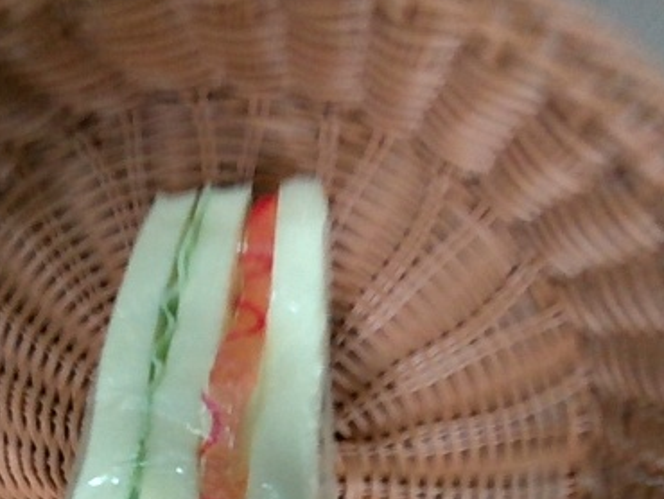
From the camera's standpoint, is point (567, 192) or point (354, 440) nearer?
point (567, 192)

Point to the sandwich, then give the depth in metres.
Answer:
(201, 496), 0.133 metres

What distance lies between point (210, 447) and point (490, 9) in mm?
103

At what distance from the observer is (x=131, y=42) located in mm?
170

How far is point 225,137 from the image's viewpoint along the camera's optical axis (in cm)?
19.6

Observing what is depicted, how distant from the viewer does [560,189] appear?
0.568 feet

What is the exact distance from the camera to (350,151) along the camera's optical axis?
7.74 inches

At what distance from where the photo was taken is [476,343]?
0.662ft

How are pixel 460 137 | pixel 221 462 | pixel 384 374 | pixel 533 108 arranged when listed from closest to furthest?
pixel 221 462 < pixel 533 108 < pixel 460 137 < pixel 384 374

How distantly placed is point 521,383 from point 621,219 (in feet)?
0.193

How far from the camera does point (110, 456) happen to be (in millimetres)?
140

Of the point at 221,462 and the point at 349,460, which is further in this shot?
the point at 349,460

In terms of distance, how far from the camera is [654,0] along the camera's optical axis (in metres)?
0.200

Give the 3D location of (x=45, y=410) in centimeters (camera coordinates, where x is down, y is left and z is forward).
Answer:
(5.1, 9.1, 20.9)

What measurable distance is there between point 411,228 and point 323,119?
0.126 feet

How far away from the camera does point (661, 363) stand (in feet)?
0.593

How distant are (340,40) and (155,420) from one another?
9.4 cm

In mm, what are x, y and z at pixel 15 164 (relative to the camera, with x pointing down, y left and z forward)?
(-25, 93, 197)
